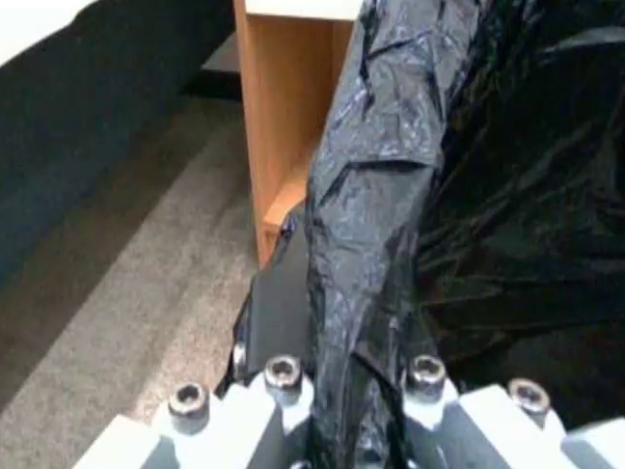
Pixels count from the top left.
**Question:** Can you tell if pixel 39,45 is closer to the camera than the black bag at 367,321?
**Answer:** no

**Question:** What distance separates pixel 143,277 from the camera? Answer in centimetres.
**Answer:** 68.1 centimetres

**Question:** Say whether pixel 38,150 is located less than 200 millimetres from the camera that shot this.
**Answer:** no

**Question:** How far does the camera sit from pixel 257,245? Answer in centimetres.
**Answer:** 72.0 centimetres

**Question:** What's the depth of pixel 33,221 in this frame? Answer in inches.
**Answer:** 16.7 inches

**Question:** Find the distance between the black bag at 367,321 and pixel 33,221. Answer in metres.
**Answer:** 0.427 metres

